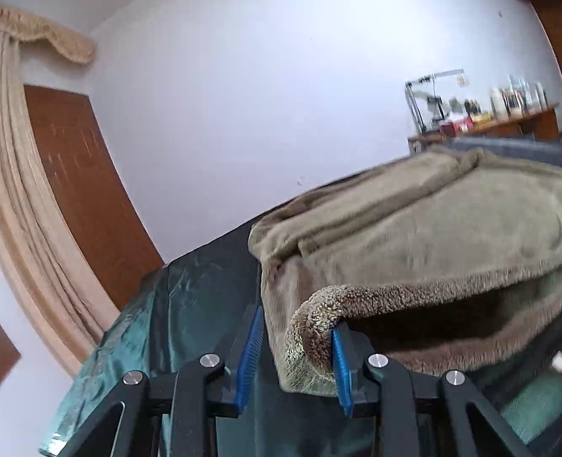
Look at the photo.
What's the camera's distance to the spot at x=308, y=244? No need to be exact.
Approx. 40 centimeters
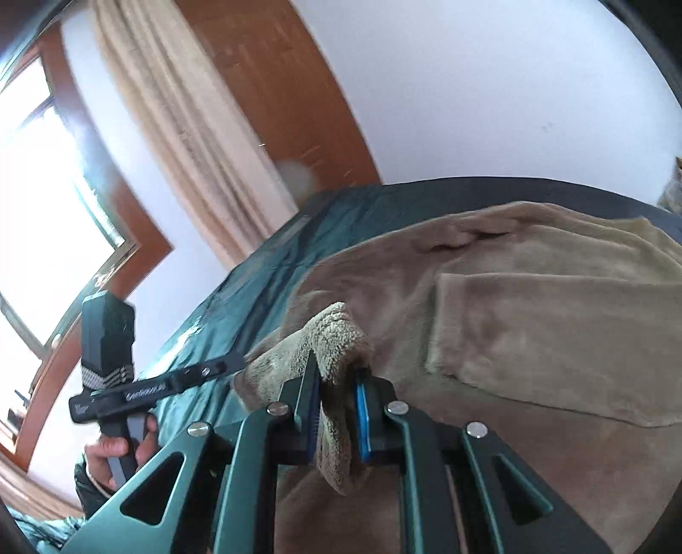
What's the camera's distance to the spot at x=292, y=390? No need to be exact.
Approx. 9 centimeters
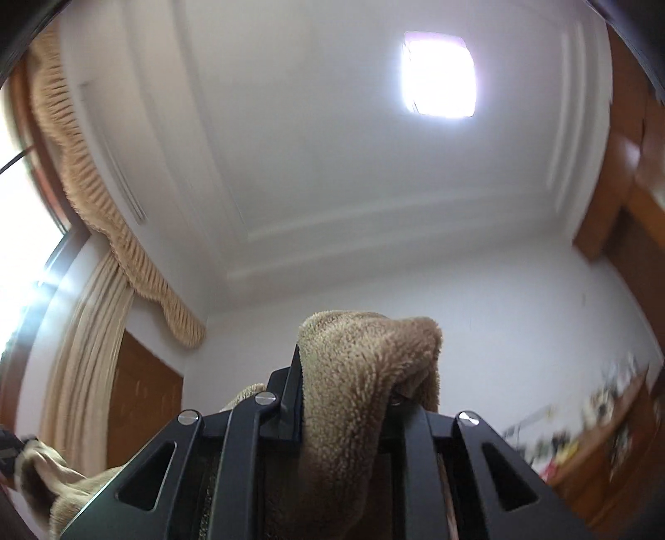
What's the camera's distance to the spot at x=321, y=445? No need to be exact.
Approx. 7 centimeters
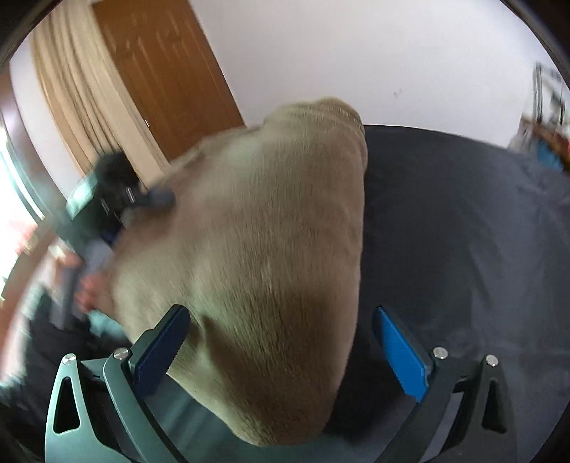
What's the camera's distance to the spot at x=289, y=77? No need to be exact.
Approx. 117 centimeters
